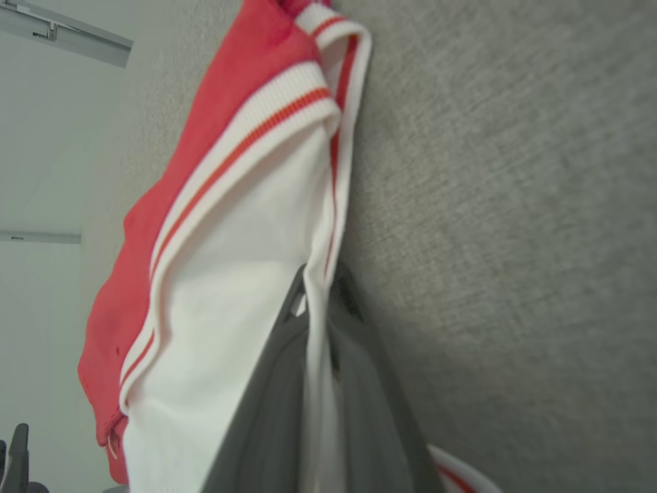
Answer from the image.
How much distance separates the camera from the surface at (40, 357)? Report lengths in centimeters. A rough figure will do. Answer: 112 cm.
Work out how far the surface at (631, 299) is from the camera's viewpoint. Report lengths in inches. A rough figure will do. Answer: 2 in.
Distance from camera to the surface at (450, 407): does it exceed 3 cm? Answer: Yes.
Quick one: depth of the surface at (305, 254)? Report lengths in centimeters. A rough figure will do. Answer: 9 cm.
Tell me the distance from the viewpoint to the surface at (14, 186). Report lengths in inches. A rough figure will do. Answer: 35 in.
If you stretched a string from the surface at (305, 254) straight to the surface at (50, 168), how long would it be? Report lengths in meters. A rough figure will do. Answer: 1.08 m.
